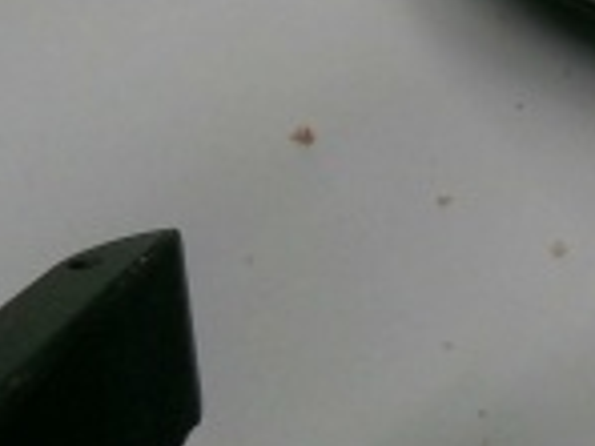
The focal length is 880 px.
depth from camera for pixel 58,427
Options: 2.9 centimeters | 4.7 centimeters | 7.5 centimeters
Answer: 7.5 centimeters
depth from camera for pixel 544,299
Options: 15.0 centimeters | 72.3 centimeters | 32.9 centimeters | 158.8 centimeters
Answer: 15.0 centimeters
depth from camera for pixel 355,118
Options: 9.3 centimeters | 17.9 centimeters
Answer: 17.9 centimeters
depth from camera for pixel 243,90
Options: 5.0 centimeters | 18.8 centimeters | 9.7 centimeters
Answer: 18.8 centimeters
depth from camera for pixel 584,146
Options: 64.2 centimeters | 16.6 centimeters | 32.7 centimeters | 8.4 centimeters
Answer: 16.6 centimeters
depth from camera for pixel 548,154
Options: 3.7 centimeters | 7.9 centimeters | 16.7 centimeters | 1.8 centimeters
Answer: 16.7 centimeters
